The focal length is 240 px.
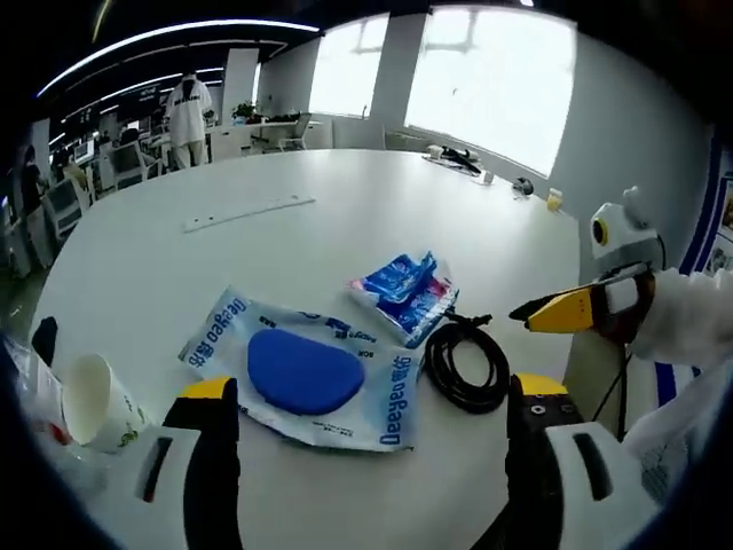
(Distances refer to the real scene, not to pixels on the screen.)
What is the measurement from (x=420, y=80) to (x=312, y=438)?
3.184 metres

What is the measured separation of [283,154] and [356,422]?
1043 mm

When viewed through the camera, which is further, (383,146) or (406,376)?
(383,146)

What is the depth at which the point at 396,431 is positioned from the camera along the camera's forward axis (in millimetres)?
153

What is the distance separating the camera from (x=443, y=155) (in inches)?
59.39

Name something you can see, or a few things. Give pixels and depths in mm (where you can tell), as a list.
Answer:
- paper cup [94, 401]
- large white table [344, 206]: 510 mm
- coiled black cable [464, 364]
- smaller blue-and-white wrapped pack [403, 292]: 284 mm

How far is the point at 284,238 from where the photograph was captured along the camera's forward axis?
0.374 meters

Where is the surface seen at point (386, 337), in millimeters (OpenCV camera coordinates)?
(15, 70, 254)

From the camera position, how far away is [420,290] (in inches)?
12.12

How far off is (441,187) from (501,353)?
0.712 meters

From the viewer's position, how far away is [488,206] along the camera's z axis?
74.7cm

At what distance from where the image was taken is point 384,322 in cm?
25.5

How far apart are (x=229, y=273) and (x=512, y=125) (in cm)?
250.6

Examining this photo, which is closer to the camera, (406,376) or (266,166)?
(406,376)

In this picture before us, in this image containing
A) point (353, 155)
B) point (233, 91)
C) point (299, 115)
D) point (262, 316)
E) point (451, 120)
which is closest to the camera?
point (262, 316)

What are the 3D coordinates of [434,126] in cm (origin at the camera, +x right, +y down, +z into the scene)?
(70.8, -166.4, 232.9)

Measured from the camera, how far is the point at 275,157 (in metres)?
0.835

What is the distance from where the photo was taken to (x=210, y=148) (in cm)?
218.6
